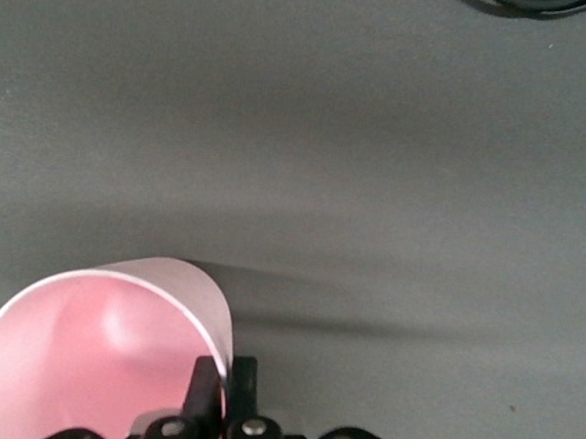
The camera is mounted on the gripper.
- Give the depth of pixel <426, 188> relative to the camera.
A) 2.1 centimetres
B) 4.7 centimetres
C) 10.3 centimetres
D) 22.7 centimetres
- D) 22.7 centimetres
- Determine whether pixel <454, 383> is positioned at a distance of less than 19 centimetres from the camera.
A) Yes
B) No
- B) No
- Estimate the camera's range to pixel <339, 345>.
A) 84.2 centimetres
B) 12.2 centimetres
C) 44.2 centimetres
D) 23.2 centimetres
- D) 23.2 centimetres
